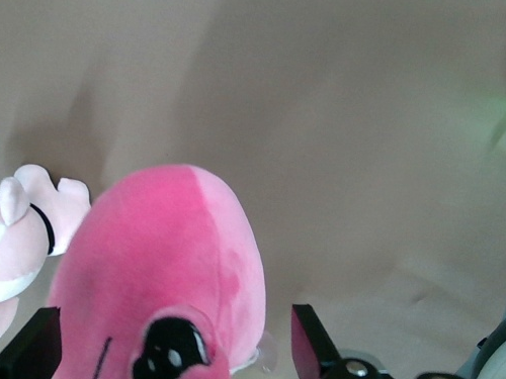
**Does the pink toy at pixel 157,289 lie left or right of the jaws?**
Left.

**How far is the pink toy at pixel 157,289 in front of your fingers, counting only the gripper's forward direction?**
2.5 cm.

